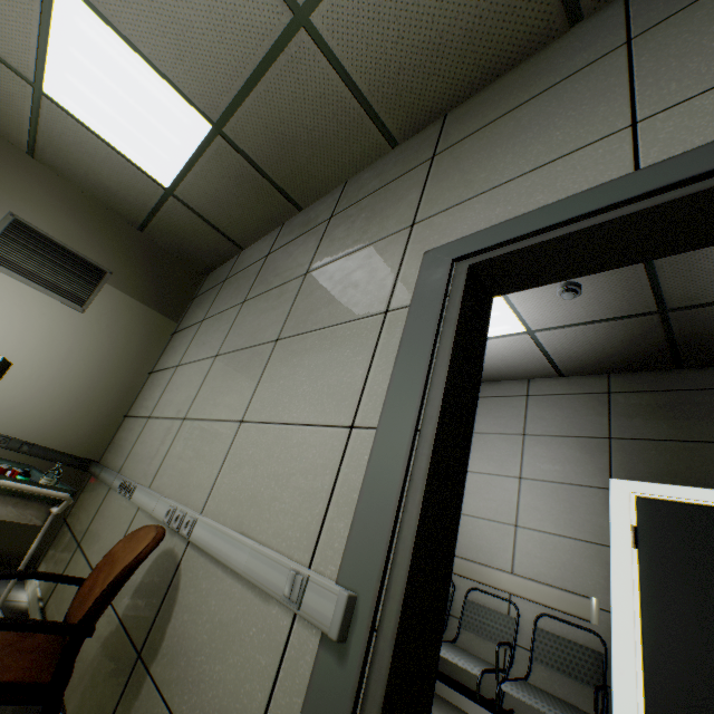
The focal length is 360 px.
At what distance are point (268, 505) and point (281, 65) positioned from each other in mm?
2300

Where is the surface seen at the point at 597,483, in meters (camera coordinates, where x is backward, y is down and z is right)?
(-3.38, 1.20, 2.27)

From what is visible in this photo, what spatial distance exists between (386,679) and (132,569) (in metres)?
1.03

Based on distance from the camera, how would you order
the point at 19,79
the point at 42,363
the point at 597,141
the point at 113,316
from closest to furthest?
the point at 597,141, the point at 19,79, the point at 42,363, the point at 113,316

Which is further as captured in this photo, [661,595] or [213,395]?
[661,595]

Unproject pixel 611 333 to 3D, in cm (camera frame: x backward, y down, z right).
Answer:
(-319, -21, 228)

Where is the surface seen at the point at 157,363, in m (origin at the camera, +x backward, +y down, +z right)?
(-3.76, 0.06, -2.10)

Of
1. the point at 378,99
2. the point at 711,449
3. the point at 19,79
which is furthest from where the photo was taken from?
the point at 711,449

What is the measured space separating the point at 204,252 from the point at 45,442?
2314mm

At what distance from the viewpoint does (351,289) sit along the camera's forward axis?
1.72m

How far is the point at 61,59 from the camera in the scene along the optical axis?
7.73 feet

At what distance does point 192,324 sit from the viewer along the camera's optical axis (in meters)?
3.58

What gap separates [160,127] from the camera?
261 centimetres

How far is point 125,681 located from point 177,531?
1.75 ft

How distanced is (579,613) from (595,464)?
1.28m

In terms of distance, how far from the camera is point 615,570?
9.73ft

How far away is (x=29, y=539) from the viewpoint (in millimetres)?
3037

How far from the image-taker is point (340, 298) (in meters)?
1.75

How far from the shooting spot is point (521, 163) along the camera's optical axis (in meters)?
1.33

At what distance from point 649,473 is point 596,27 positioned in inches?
132

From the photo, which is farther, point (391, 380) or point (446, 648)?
point (446, 648)

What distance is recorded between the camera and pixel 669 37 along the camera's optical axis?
3.74ft
